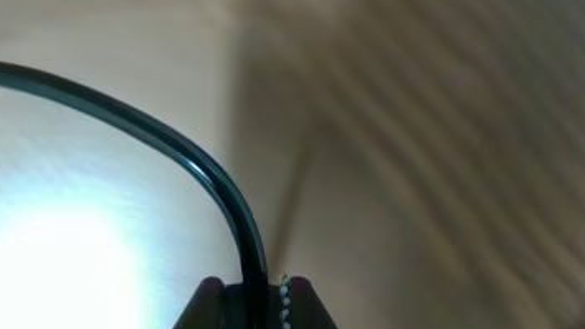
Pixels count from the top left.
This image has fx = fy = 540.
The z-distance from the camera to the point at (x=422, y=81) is 0.188 m.
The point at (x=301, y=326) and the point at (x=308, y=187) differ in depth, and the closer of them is the point at (x=301, y=326).
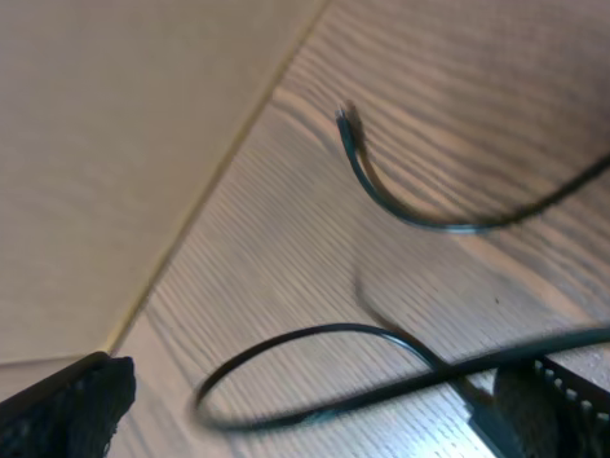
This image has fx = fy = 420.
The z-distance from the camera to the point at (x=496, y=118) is 0.211 m.
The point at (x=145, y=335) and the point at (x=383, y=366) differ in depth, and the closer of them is the point at (x=383, y=366).
